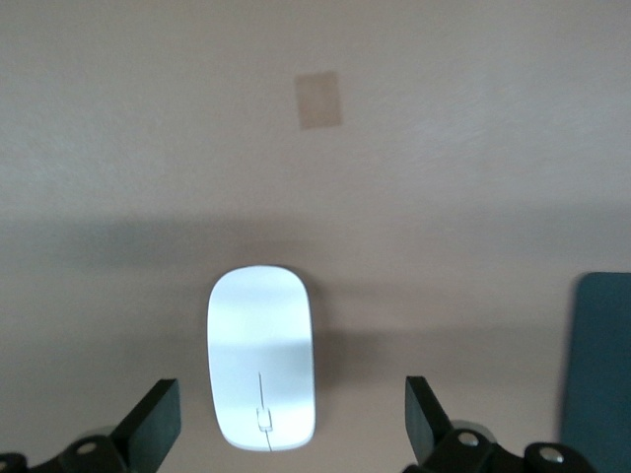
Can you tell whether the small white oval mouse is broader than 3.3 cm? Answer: Yes
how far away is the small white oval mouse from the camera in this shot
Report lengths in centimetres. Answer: About 21.2 cm from the camera.
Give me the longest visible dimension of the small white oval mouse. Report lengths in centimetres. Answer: 11.1 cm, roughly.
